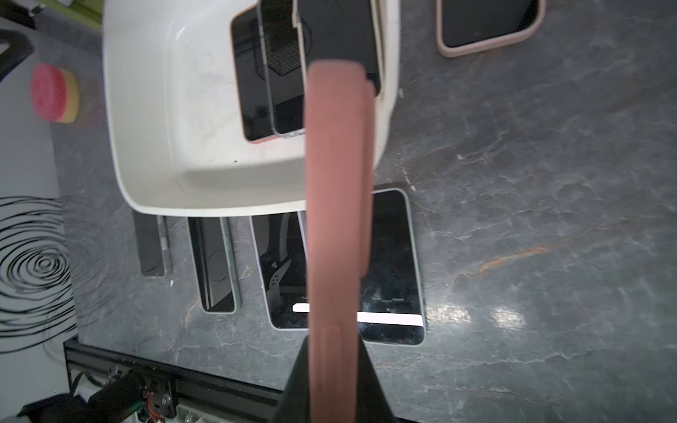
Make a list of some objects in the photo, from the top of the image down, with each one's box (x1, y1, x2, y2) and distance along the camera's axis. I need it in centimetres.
smartphone: [436, 0, 544, 57], 20.5 cm
smartphone: [258, 0, 304, 137], 26.5 cm
smartphone: [293, 0, 383, 97], 22.4 cm
white plastic bin: [103, 0, 400, 216], 36.1 cm
smartphone: [231, 7, 274, 143], 29.1 cm
smartphone: [251, 189, 425, 345], 24.6 cm
smartphone: [133, 210, 171, 277], 39.7 cm
smartphone: [188, 217, 240, 313], 34.2 cm

